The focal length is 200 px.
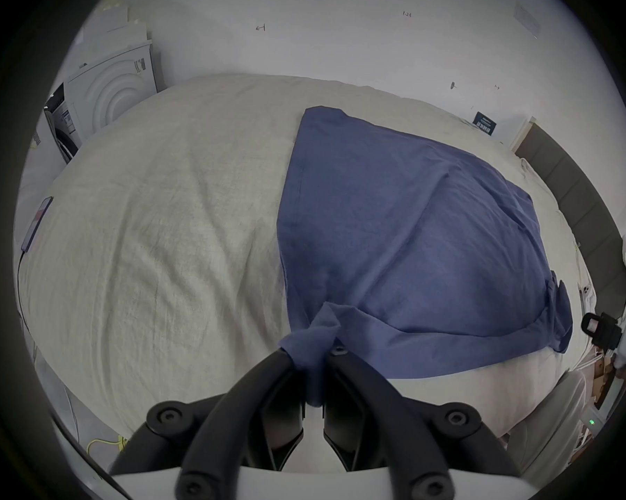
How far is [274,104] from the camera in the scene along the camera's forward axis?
37.3 cm

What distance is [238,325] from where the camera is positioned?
147 mm

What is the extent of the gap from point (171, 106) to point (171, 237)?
53.2 centimetres

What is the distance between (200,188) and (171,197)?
0.041 meters

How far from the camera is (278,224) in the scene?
0.660 ft

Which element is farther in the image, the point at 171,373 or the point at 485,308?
the point at 485,308

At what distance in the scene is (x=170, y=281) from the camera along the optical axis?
0.508 ft

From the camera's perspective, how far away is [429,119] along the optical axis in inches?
20.61

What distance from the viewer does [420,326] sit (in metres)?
0.163

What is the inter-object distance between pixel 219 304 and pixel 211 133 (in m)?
0.301

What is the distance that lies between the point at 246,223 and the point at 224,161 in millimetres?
123

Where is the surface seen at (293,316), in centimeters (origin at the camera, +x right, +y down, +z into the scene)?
(-1.6, 5.5, 15.6)

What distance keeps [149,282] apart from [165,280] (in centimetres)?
2.0

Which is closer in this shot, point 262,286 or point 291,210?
point 262,286

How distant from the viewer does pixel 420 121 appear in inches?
18.66

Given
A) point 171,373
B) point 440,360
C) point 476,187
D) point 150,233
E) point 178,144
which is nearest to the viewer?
point 171,373

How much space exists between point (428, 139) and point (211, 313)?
539 millimetres

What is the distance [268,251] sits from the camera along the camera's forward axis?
18.4cm

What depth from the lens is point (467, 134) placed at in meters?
0.544

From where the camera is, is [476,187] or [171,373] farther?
[476,187]

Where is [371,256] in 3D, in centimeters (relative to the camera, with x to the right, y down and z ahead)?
(6.0, 0.7, 19.5)

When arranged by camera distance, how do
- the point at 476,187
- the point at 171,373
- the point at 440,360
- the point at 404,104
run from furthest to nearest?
the point at 404,104
the point at 476,187
the point at 440,360
the point at 171,373

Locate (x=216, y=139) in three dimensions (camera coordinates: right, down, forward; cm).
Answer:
(-16.1, -18.4, 27.1)
